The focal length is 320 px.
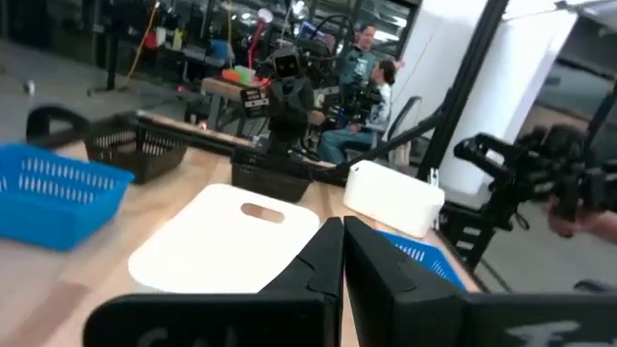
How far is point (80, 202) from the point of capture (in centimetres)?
40.2

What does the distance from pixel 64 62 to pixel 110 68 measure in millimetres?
1026

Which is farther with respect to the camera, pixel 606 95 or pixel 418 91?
pixel 606 95

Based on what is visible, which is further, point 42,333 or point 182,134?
point 182,134

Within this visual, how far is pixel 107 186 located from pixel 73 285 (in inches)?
5.79

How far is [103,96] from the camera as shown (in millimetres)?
3361

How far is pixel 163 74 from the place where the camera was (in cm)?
364.1

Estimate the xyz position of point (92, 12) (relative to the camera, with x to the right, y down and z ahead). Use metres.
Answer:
(-2.377, -1.778, 3.499)

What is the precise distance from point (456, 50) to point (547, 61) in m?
1.100

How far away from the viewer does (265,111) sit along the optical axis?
60.2 cm

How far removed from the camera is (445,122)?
0.744m

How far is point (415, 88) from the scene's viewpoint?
3.711m

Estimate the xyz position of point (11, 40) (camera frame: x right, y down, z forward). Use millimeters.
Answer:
(-3506, -1568, 3771)

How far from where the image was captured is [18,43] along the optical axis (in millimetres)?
3786

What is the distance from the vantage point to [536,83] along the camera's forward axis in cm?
369.5

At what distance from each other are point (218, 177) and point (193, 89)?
3.400m

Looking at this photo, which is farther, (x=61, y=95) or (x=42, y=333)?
(x=61, y=95)
